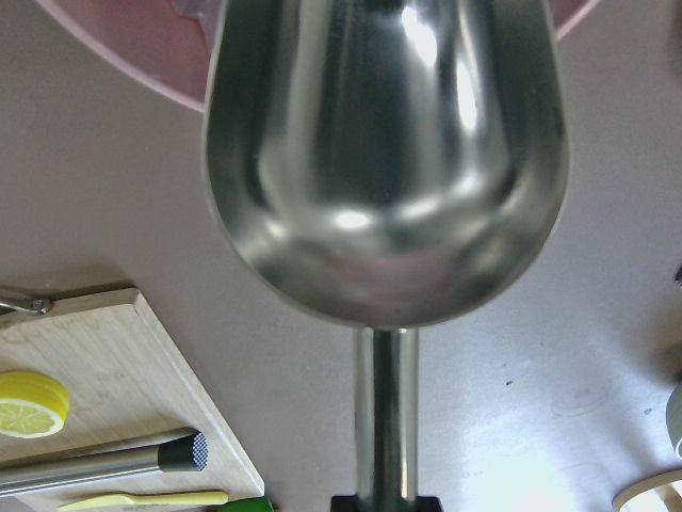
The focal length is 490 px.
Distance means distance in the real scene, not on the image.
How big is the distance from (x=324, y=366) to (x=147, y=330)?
0.15m

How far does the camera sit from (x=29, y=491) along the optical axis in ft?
1.44

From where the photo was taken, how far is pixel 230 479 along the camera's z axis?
20.16 inches

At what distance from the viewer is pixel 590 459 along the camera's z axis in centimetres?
59.7

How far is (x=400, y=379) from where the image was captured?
11.0 cm

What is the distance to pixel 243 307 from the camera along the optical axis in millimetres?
365

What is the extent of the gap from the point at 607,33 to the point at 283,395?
0.36 meters

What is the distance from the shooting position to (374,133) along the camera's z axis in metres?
0.11

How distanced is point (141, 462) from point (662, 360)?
485 millimetres

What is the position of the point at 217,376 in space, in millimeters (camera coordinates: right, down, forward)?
(-106, 103, 418)

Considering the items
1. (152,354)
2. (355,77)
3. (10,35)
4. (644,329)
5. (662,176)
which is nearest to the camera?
(355,77)

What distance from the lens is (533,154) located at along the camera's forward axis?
4.94 inches

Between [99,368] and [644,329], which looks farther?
[644,329]

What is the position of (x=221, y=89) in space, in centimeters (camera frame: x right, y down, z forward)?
(-3.0, -4.1, 12.3)

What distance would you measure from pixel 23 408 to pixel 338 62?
374mm

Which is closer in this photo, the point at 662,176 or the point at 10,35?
the point at 10,35

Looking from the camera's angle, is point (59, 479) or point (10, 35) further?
point (59, 479)

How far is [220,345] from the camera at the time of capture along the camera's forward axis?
390 millimetres

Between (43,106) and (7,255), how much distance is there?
0.12 m

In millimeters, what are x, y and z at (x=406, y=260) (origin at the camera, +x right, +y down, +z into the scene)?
(16, 2, 121)

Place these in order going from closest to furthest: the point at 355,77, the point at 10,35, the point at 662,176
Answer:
the point at 355,77 < the point at 10,35 < the point at 662,176

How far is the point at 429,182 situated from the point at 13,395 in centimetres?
36.9

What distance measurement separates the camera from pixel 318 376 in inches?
16.97
